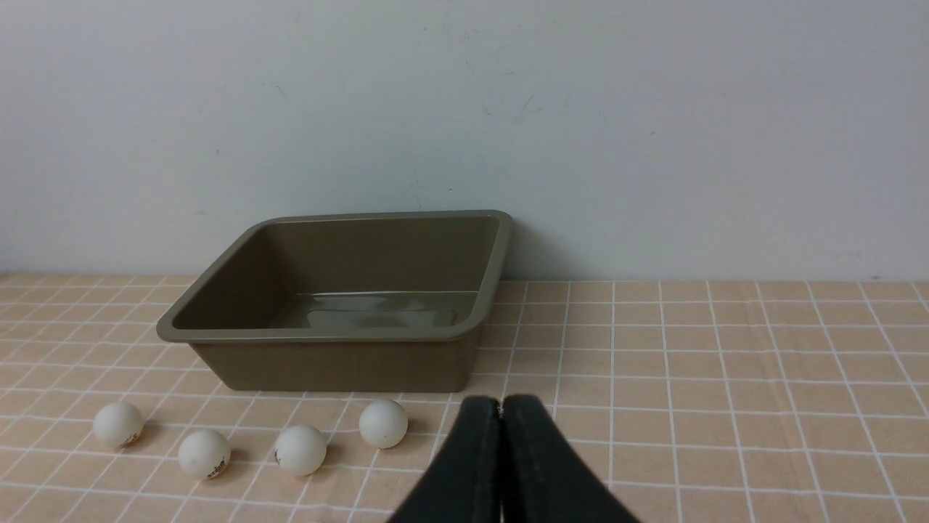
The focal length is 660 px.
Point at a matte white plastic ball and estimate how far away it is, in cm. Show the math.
Pixel: (385, 422)
Opposite edges: (359, 424), (408, 424)
Apparent span = 408 − 359 = 49 px
Actual span ≈ 3.9 cm
Depth = focal length × actual span ÷ apparent span = 660 × 3.9 ÷ 49 = 52.5 cm
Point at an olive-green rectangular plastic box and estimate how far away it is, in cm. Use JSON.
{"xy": [340, 303], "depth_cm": 75.4}
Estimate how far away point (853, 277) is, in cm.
66.8
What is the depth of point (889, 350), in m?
0.571
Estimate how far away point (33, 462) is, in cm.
59.7
